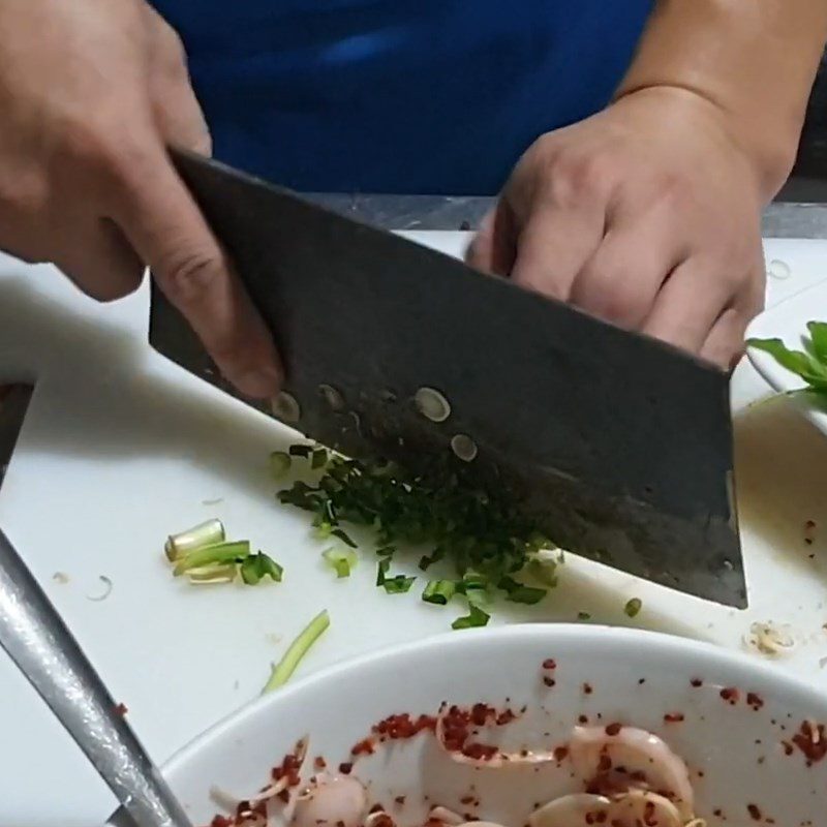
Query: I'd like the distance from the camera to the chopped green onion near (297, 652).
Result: Approximately 66.6 cm.
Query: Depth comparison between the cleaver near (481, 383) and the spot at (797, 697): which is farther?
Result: That would be the cleaver near (481, 383).
